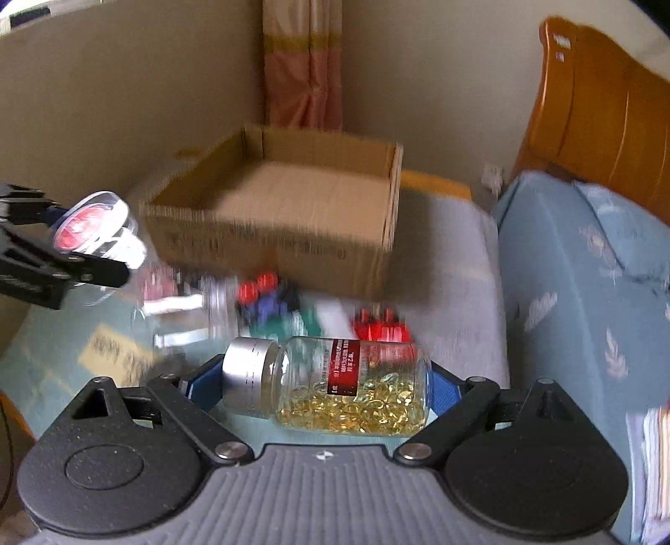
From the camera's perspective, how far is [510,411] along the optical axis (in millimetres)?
77

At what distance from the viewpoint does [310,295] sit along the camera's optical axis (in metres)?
0.308

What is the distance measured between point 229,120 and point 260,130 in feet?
1.346

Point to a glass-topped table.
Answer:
[55, 356]

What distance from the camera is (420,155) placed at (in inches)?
44.89

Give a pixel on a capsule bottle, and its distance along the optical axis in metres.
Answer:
(335,384), 0.113 metres

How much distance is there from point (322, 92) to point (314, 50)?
0.143 metres

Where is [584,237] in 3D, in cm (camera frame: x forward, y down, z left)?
(61.0, -13.3, -69.6)

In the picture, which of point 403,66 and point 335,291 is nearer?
point 335,291

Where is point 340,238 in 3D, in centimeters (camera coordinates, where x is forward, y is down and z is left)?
(25.0, -4.0, -1.3)

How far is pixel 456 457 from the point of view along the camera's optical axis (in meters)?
0.052

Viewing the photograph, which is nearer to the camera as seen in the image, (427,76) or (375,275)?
(375,275)

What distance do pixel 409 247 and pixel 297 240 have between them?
16.5cm

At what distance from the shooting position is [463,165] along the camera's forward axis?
3.651ft

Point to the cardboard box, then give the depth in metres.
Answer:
(285, 210), 0.390 metres

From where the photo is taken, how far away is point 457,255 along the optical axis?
0.364 meters

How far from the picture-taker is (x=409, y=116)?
40.39 inches

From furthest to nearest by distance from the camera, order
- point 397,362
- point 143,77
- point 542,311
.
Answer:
point 542,311
point 143,77
point 397,362

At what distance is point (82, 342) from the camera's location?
0.858 ft

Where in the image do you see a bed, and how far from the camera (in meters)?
(586,273), 0.517 meters

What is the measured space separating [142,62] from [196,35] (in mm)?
181
